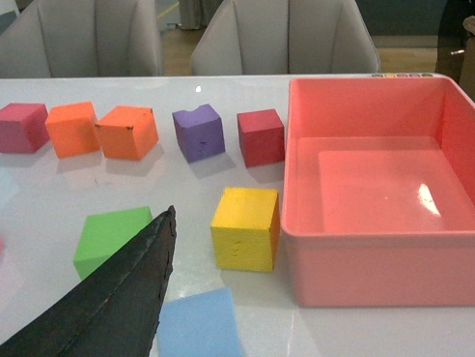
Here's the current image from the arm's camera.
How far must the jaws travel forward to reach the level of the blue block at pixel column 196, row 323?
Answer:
About 10.5 cm, forward only.
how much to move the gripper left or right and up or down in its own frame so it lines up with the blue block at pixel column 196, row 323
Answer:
Move the gripper 7.9 cm left and 20.8 cm down.
